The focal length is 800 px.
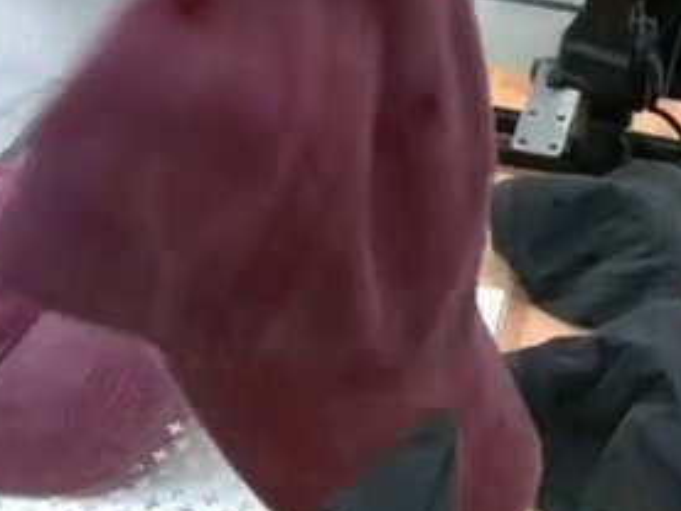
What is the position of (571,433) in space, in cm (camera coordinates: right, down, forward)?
(15.7, 12.2, 52.2)

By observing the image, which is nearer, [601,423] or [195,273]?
[195,273]

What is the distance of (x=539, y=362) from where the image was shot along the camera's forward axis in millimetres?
535

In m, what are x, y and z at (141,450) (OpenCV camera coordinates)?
(-0.088, 0.089, 0.374)

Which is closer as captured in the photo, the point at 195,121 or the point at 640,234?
the point at 195,121

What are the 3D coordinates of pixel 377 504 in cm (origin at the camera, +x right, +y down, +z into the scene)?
(0.4, 2.4, 7.6)

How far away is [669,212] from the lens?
0.650 meters

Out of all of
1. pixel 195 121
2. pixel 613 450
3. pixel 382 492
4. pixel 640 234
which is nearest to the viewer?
pixel 382 492

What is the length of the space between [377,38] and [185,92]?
0.149ft

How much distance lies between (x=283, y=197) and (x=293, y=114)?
0.019m

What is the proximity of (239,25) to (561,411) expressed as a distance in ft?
1.371

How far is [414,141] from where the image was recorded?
0.653 ft

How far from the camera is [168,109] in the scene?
180mm

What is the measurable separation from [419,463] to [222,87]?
114 millimetres

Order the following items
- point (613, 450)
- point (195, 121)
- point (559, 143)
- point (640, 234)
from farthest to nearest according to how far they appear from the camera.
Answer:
1. point (559, 143)
2. point (640, 234)
3. point (613, 450)
4. point (195, 121)

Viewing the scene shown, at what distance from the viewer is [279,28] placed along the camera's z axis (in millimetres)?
180

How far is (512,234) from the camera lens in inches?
25.54

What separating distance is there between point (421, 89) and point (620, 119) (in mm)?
587

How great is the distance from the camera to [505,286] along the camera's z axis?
655mm

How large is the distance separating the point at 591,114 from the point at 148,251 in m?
0.627

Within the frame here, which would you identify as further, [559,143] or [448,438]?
[559,143]

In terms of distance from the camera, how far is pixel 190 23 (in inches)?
7.02

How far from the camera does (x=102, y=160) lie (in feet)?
0.600
